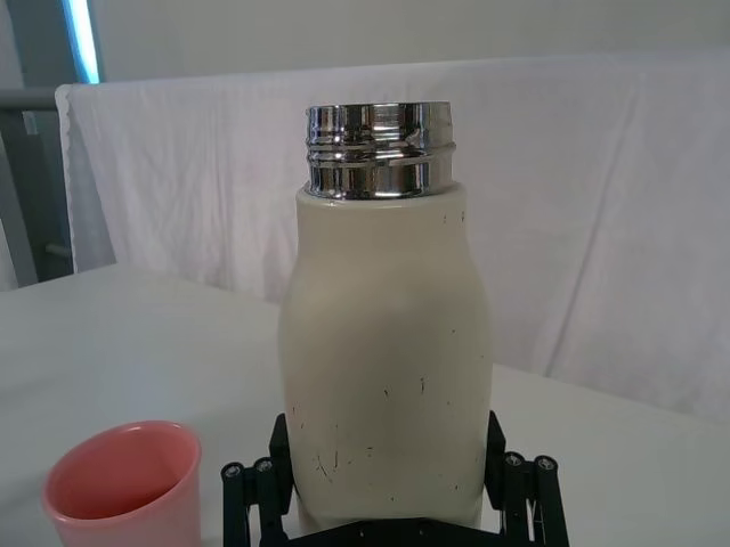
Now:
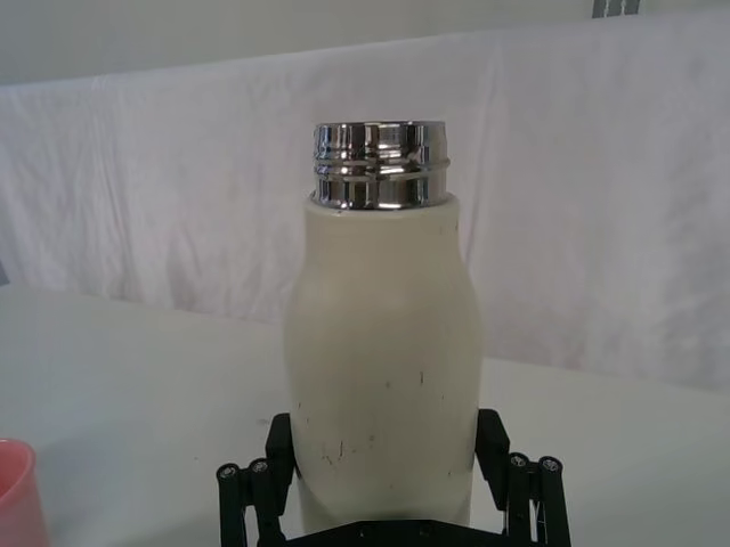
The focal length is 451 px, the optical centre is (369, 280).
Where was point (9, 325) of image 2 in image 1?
[123, 302]
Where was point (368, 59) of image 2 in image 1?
[495, 74]
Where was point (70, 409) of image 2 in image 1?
[185, 393]
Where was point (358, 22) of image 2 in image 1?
[472, 30]
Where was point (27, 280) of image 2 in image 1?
[133, 260]
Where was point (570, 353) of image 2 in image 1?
[682, 395]
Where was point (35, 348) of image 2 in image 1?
[148, 327]
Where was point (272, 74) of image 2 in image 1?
[391, 83]
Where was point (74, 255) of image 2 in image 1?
[177, 241]
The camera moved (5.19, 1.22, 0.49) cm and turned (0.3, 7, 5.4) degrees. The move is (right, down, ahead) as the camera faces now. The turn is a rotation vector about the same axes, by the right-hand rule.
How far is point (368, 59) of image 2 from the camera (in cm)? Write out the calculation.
In image 1: (495, 74)
Lens distortion: small
Corrected for the turn = (495, 74) rotated by (-0.3, -7, -5.4) degrees = (418, 74)
Shift in x = 418 - 368 = 50 px
Pixels from centre = 418 - 369 = 49 px
Depth = (focal length * move right - pixels from centre * move ahead) / shift = (451 * 5.19 - 49 * 0.49) / 50 = (2340.69 - 24.01) / 50 = 2316.68 / 50 = 46.3 cm
